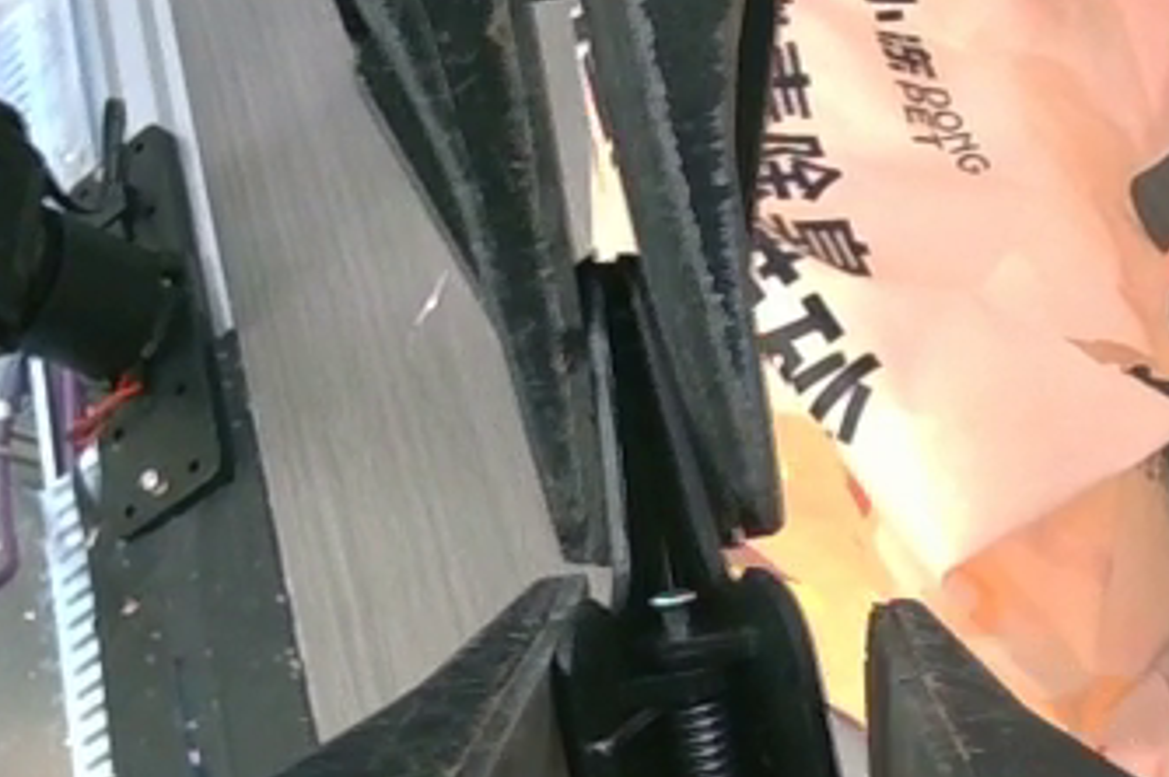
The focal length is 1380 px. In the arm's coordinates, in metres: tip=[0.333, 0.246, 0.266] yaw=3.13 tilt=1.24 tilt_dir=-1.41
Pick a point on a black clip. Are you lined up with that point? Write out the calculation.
Black clip: pixel (694, 722)
Spot straight below the gripper: (725, 615)
Error right in the picture ≈ 0.003 m
Error up in the picture ≈ -0.013 m
Picture right, in the arm's axes = (cos(yaw), sin(yaw)) = (cos(3.13), sin(3.13)) = (-1.000, 0.012)
Picture up, in the arm's axes = (-sin(yaw), cos(yaw)) = (-0.012, -1.000)
Move = error right · picture right + error up · picture up = 0.003 · (-1.000, 0.012) + (-0.013) · (-0.012, -1.000) = (-0.003, 0.013) m
New position = tip + move = (0.333, 0.246) + (-0.003, 0.013) = (0.330, 0.259) m
Length of the move = √((-0.003)² + 0.013²) = 0.013 m
Lined up (within 0.02 m)? 0.013 < 0.02, so yes
